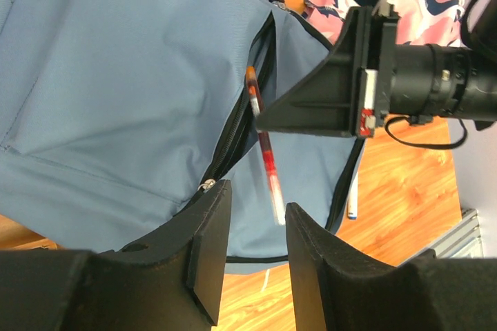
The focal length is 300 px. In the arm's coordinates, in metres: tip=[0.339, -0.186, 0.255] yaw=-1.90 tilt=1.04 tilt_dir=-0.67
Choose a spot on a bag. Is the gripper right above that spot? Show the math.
Bag: pixel (106, 118)
Where the gripper would land: (183, 197)
Offset right in the picture ≈ -0.065 m
Offset up in the picture ≈ 0.059 m
Picture right, in the arm's axes = (cos(yaw), sin(yaw)) = (cos(-1.90), sin(-1.90)) = (-0.323, -0.946)
Picture up, in the arm's axes = (-sin(yaw), cos(yaw)) = (0.946, -0.323)
Move = offset right * picture right + offset up * picture up = -0.065 * (-0.323, -0.946) + 0.059 * (0.946, -0.323) = (0.077, 0.042) m
Target = tip + move = (0.339, -0.186) + (0.077, 0.042) = (0.416, -0.144) m
Length of the move = sqrt(0.077^2 + 0.042^2) = 0.088 m
Lined up (within 0.02 m)? 0.088 >= 0.02, so no
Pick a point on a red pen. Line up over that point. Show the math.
Red pen: pixel (257, 103)
Where the gripper would land: (183, 197)
Offset right in the picture ≈ 0.050 m
Offset up in the picture ≈ 0.084 m
Picture right, in the arm's axes = (cos(yaw), sin(yaw)) = (cos(-1.90), sin(-1.90)) = (-0.323, -0.946)
Picture up, in the arm's axes = (-sin(yaw), cos(yaw)) = (0.946, -0.323)
Move = offset right * picture right + offset up * picture up = 0.050 * (-0.323, -0.946) + 0.084 * (0.946, -0.323) = (0.063, -0.074) m
Target = tip + move = (0.339, -0.186) + (0.063, -0.074) = (0.402, -0.260) m
Length of the move = sqrt(0.063^2 + (-0.074)^2) = 0.097 m
Lined up before moving (within 0.02 m)? 0.097 >= 0.02, so no
